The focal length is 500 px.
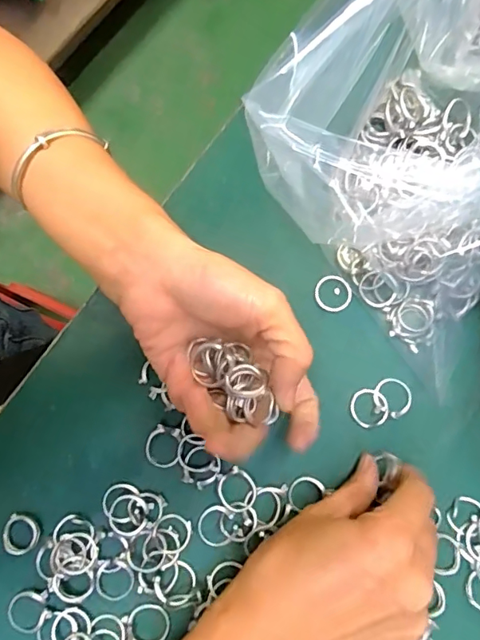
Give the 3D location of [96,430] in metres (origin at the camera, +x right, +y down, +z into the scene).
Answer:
(-0.084, 0.064, 0.287)

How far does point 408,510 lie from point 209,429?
3.83 inches

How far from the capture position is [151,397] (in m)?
0.290

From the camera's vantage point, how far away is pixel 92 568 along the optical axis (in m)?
0.269

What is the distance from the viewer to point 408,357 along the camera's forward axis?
0.991 feet

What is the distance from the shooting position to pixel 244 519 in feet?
0.908

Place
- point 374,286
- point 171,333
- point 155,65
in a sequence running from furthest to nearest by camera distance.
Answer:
1. point 155,65
2. point 374,286
3. point 171,333

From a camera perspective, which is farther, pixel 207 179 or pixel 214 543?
pixel 207 179

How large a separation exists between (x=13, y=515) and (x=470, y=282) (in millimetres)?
295

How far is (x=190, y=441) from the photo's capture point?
0.936 feet

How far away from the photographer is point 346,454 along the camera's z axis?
0.290 m

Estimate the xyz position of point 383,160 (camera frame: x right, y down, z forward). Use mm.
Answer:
(87, -97, 303)

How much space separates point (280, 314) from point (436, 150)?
0.519 ft

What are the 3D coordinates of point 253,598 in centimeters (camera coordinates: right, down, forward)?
(0.5, 11.8, 21.2)

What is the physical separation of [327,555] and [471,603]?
12.0cm

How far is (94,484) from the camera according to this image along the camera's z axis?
0.281 m

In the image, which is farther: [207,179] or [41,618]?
[207,179]

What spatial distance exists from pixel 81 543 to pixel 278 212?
0.747 feet

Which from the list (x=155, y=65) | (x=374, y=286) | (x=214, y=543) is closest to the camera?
(x=214, y=543)

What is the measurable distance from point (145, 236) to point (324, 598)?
17.9 cm

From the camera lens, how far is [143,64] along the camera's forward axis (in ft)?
3.910

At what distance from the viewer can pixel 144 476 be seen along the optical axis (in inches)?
11.15

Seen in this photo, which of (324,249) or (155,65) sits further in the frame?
(155,65)
